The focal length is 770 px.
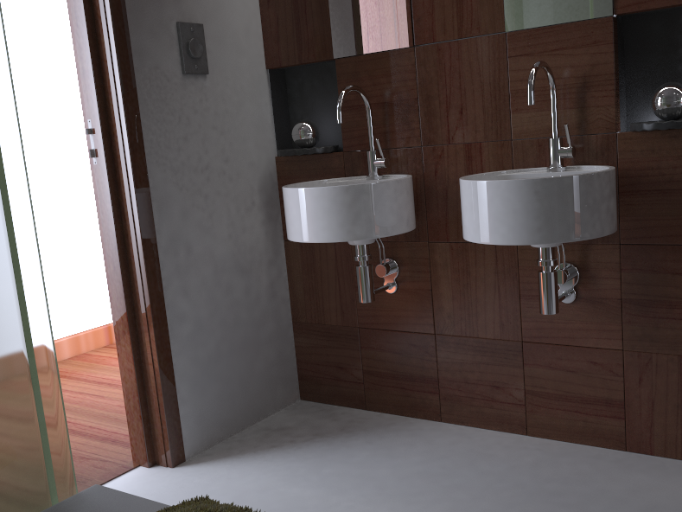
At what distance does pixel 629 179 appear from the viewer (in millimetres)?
2135

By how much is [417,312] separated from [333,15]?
3.45 feet

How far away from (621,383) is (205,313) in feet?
4.44

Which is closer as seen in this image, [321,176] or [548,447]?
[548,447]

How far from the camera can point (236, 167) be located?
2.71m

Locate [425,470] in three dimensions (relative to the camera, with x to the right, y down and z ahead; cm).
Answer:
(26, 64, 230)

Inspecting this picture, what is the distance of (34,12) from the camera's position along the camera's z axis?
3.82 meters

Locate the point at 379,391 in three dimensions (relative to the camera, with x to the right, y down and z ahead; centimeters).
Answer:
(14, 49, 279)

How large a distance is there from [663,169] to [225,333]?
59.4 inches

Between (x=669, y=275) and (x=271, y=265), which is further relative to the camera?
(x=271, y=265)

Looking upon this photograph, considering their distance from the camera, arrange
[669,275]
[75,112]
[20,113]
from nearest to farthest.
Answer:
[669,275]
[20,113]
[75,112]

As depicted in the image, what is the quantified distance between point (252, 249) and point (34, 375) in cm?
154

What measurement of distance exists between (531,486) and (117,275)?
4.59 ft

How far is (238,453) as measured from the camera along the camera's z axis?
2.56 m

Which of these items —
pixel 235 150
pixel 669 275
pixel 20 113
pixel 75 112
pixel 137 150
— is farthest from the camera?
pixel 75 112

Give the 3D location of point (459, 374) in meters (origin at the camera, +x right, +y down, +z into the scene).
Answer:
(0.40, 0.40, 2.58)

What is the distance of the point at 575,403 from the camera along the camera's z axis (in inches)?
92.5

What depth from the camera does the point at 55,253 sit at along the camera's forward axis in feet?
12.9

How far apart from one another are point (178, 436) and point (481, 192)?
1.28 metres

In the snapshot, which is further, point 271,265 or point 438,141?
point 271,265

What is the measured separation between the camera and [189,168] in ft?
8.31

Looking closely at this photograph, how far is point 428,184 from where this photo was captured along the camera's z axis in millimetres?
2514

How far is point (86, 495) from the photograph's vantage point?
1311mm
